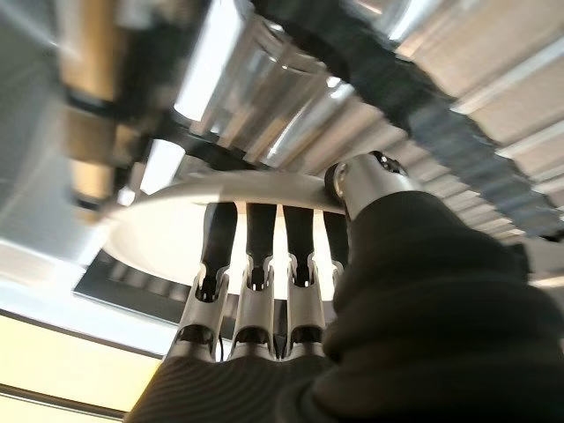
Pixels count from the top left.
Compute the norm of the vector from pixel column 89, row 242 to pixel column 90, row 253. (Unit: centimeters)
0.8 cm.
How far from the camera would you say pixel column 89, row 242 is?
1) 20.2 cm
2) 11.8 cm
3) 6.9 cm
1
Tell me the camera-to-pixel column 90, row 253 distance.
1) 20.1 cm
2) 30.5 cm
1
